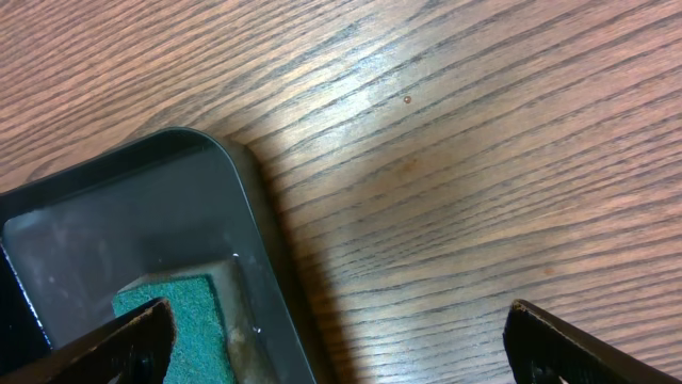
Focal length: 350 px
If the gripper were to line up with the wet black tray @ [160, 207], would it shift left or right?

Left.

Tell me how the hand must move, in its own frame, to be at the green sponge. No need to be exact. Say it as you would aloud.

Seven centimetres to the left, eight centimetres down, five centimetres forward.

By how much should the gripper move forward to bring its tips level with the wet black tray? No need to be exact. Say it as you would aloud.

Ten centimetres.

